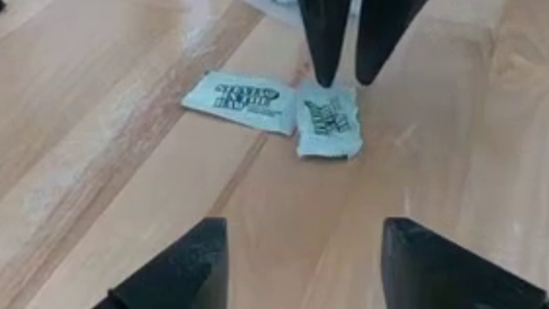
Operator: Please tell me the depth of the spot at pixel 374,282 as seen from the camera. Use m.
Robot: 0.244 metres
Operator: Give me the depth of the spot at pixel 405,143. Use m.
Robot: 0.309 metres
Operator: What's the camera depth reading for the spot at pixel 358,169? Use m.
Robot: 0.293 metres
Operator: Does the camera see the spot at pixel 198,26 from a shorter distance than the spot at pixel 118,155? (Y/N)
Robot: N
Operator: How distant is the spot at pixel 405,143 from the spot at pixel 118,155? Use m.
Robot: 0.138 metres
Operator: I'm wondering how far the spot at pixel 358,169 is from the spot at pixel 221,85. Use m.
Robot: 0.094 metres
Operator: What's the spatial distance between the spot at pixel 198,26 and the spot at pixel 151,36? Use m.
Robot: 0.031 metres
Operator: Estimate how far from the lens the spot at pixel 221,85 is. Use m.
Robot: 0.342 metres
